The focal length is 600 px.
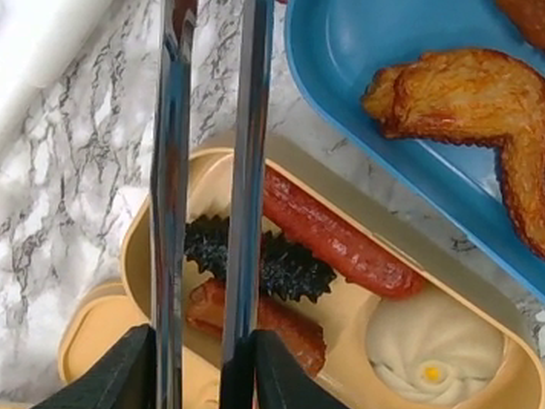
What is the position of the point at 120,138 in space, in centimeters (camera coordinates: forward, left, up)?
(29.3, 7.5, 3.2)

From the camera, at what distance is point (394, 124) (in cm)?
23.8

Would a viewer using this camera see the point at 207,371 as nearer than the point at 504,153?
No

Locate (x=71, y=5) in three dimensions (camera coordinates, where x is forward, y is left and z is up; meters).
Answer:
(0.245, 0.082, 0.080)

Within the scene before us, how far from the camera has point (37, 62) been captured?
0.257 m

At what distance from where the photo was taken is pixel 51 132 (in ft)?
0.984

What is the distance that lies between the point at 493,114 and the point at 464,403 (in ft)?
0.473

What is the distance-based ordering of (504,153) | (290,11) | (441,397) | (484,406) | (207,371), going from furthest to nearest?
(207,371) > (484,406) > (441,397) > (504,153) > (290,11)

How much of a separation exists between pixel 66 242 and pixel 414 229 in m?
0.182

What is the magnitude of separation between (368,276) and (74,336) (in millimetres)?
175

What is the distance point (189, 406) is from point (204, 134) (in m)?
0.156

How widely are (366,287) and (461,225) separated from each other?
0.051 m

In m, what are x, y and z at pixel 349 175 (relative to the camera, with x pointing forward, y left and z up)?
(0.276, -0.034, 0.013)

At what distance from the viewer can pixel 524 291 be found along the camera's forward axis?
27.7 centimetres

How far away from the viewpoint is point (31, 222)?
32.1 centimetres

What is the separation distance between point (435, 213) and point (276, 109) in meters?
0.085

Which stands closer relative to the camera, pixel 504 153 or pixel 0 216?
pixel 504 153

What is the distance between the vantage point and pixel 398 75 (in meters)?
0.233

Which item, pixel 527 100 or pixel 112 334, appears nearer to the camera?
pixel 527 100

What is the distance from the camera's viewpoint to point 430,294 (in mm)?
261

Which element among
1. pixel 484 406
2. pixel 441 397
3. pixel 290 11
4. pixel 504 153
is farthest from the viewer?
pixel 484 406

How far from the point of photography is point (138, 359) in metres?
0.116

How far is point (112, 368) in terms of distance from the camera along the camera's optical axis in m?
0.109
